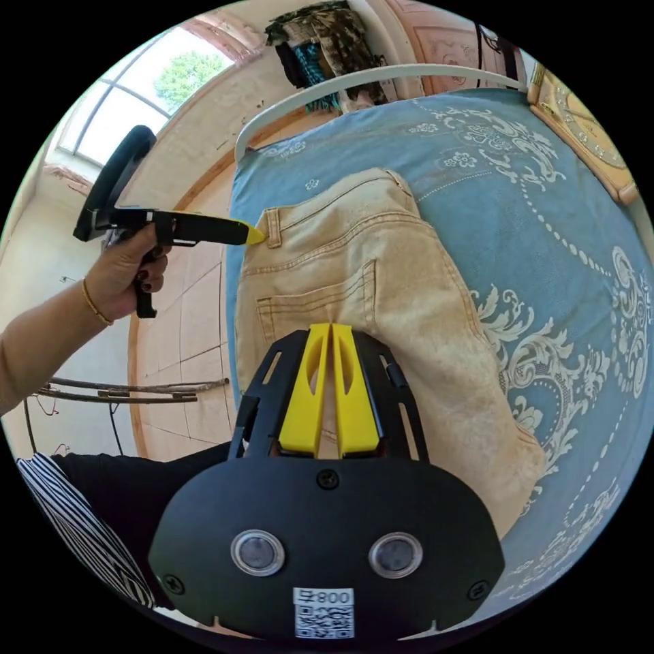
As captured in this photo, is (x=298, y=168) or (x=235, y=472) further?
(x=298, y=168)

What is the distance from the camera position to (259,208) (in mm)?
254

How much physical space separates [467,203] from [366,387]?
224 mm

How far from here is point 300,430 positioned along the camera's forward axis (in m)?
0.063

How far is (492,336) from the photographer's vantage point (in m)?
0.132

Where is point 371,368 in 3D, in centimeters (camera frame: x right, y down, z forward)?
(2.0, 1.7, 8.8)

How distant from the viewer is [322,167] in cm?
22.8

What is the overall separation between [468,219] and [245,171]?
0.405 metres

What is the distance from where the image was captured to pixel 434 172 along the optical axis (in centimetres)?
16.7

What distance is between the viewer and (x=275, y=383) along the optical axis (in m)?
0.079

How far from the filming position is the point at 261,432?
6.1cm

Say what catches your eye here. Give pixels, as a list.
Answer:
- folded beige denim pants (381, 300)

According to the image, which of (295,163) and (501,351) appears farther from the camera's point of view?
(295,163)

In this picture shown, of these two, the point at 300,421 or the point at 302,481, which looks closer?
the point at 302,481

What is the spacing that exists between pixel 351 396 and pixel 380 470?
0.109 ft

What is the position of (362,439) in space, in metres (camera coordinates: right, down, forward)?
(0.012, 0.038, 0.061)

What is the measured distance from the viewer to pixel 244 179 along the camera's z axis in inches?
11.29
